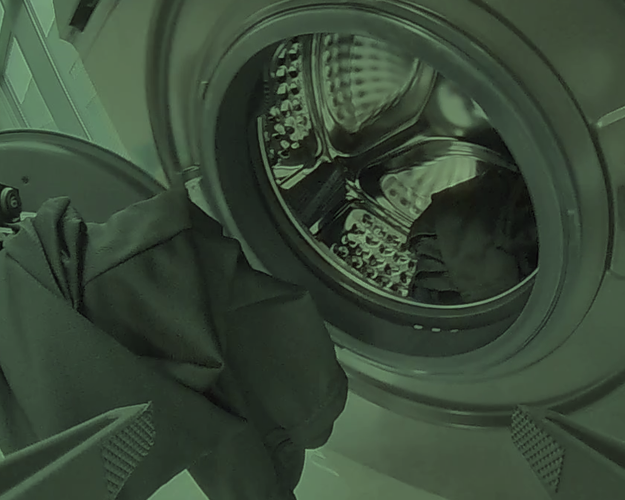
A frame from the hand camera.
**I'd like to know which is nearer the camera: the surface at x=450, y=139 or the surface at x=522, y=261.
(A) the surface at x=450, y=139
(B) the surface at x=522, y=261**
B

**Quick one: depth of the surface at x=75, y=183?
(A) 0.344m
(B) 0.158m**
A

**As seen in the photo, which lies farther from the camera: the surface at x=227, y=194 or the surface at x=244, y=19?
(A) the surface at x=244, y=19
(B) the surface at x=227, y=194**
B

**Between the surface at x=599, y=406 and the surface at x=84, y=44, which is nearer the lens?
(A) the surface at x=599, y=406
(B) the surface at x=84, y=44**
A

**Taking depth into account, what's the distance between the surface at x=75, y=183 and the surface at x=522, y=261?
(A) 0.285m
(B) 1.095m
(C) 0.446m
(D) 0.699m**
C

